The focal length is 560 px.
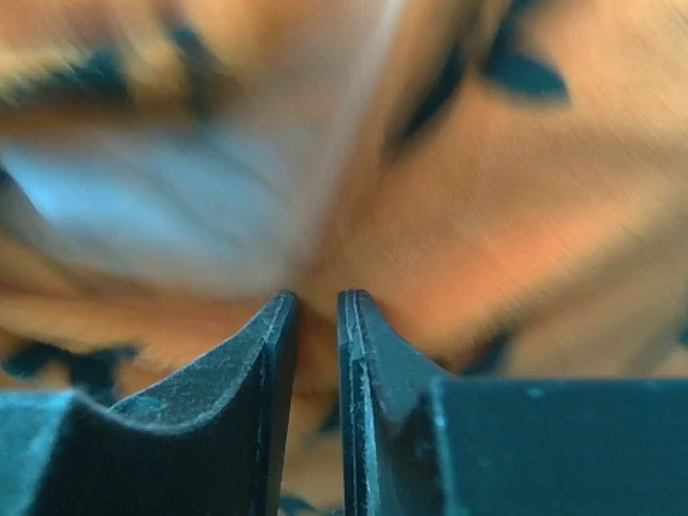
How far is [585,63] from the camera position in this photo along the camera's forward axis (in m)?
0.141

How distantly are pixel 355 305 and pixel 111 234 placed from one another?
6.2 centimetres

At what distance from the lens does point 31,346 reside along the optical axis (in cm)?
14.8

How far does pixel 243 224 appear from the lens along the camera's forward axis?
138mm

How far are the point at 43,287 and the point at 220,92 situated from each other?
0.069 meters

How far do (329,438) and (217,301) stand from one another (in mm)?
50

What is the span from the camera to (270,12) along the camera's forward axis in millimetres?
118

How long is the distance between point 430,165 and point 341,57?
0.119 feet

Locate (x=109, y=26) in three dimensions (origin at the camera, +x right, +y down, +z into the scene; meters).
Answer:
(-0.048, -0.047, 0.112)

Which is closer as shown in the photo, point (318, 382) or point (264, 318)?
point (264, 318)

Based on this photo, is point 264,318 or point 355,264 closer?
point 264,318

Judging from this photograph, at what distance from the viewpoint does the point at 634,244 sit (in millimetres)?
141

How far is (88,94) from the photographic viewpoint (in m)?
0.115

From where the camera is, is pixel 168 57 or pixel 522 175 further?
pixel 522 175

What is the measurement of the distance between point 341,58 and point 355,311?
2.28 inches

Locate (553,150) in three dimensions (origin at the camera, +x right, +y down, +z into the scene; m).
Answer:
(0.054, -0.028, 0.142)

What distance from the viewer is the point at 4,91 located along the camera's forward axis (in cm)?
11.0

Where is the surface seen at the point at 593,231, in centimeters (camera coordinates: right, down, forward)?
(6.4, -0.7, 14.1)

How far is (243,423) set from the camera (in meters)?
0.076

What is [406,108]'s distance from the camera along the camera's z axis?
0.136m
